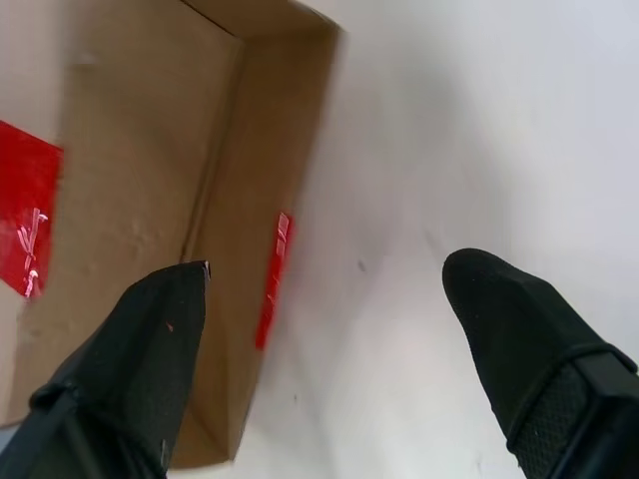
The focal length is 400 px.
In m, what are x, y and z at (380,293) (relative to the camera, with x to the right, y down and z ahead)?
(0.023, 0.019, 0.134)

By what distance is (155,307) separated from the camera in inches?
2.74

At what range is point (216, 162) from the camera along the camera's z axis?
0.151m

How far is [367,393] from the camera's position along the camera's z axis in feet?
0.448

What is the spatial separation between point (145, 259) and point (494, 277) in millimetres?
119

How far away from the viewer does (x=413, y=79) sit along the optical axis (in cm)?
12.8

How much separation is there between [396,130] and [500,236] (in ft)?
0.155

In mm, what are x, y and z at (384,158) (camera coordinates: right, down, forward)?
(25, -27, 133)

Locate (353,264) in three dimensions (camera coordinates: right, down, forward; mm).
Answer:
(15, 10, 139)

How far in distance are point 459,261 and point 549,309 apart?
28 mm

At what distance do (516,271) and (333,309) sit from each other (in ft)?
0.244

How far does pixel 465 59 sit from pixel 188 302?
0.358 feet

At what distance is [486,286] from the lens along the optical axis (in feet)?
0.271

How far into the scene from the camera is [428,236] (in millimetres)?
127

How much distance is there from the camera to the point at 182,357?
78mm

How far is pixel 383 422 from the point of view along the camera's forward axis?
133 mm

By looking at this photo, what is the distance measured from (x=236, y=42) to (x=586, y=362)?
0.146m

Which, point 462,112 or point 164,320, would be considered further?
point 462,112

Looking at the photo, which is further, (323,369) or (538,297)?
(323,369)

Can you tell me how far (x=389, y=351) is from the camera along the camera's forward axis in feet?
0.432

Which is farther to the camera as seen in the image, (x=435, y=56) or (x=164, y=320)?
(x=435, y=56)
